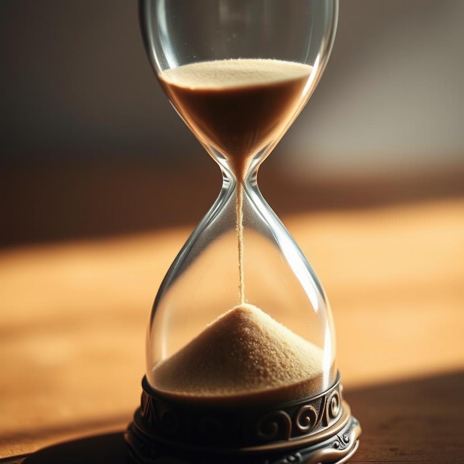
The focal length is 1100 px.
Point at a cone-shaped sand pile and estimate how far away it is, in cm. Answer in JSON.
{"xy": [243, 361], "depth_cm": 35.0}
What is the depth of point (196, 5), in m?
0.331
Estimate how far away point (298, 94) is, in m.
0.344
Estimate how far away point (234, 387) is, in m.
0.345
